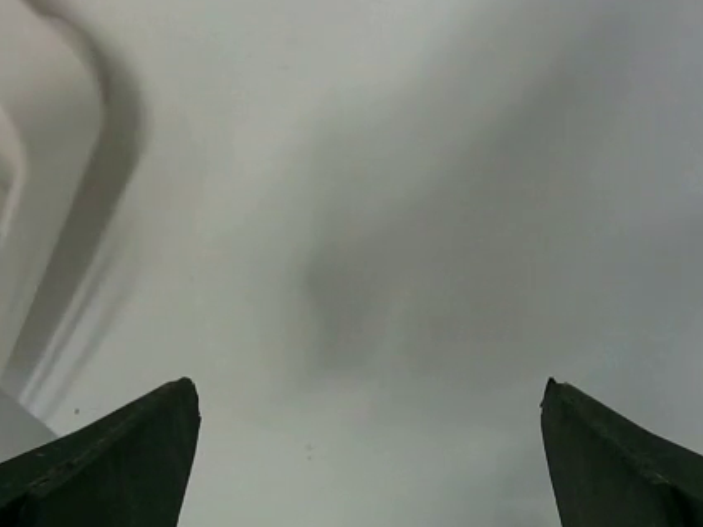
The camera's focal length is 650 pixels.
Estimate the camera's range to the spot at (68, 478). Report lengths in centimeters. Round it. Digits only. 9
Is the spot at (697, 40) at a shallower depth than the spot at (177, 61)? Yes.
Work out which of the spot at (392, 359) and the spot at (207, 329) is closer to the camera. spot at (392, 359)
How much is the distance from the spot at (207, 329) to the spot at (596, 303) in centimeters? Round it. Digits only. 15
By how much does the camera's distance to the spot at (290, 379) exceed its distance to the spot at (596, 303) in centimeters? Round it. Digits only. 8
